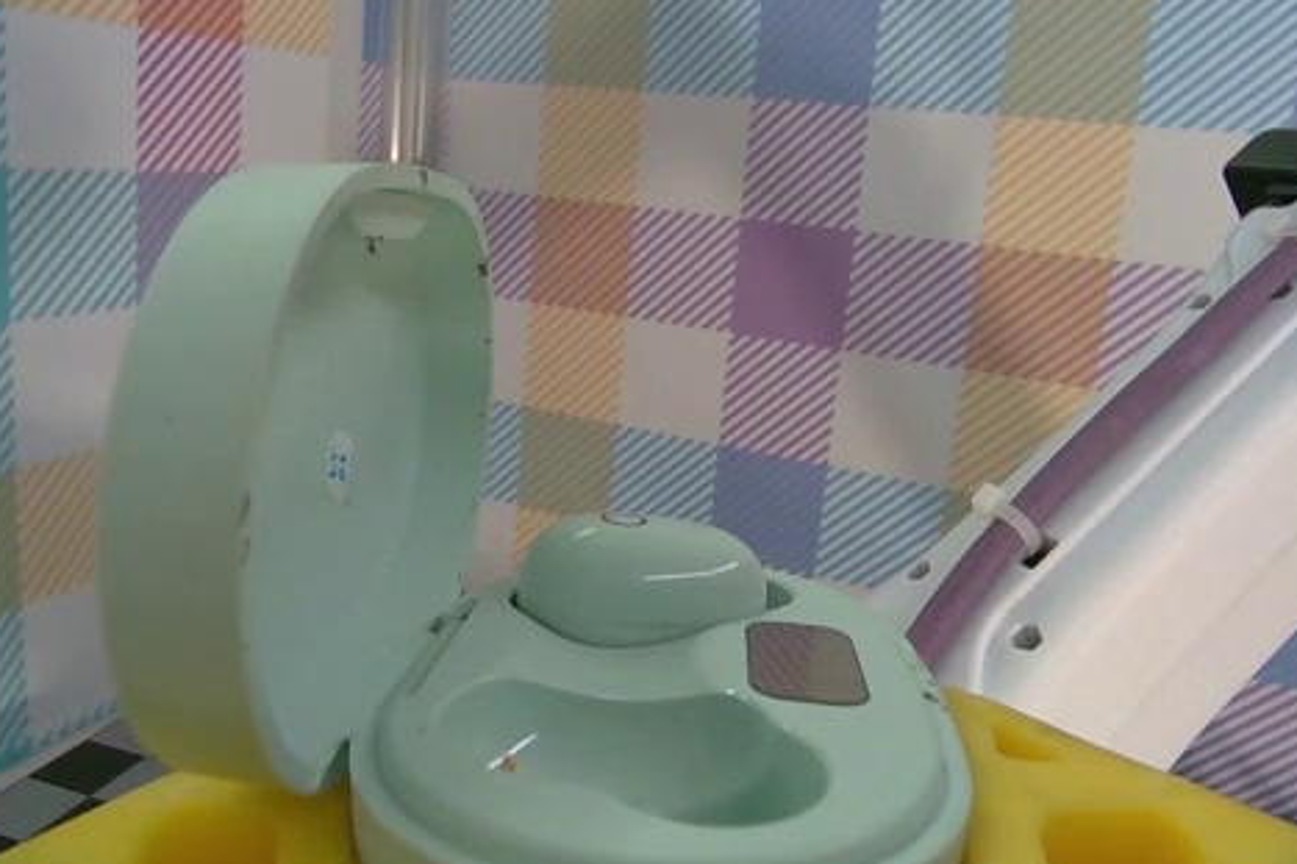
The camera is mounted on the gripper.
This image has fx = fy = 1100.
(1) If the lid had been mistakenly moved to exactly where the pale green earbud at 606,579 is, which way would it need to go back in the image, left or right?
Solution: Left
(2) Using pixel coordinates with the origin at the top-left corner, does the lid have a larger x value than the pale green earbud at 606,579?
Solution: No
